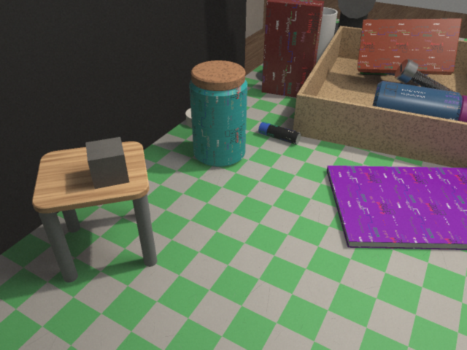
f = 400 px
[request] The box at column 290, row 44 or the point at column 423, row 339: which one is nearer the camera?
[reply] point at column 423, row 339
[request] The bolt at column 414, row 75 or the jar at column 218, row 112: which one is nearer the camera?
[reply] jar
[request] The point at column 433, row 155 or the point at column 380, row 74: which one is nearer the camera?
[reply] point at column 433, row 155
[request] The point at column 431, row 154 or the point at column 12, row 275: which one is nearer the camera?
[reply] point at column 12, row 275
[request] The point at column 265, row 267 or the point at column 195, row 144: which one is nearer the camera?
[reply] point at column 265, row 267
[request] Measure the straight-line distance from the box at column 290, row 44 to the bolt at column 414, row 75. Give it in inches. No need to be exact.
[reply] 9
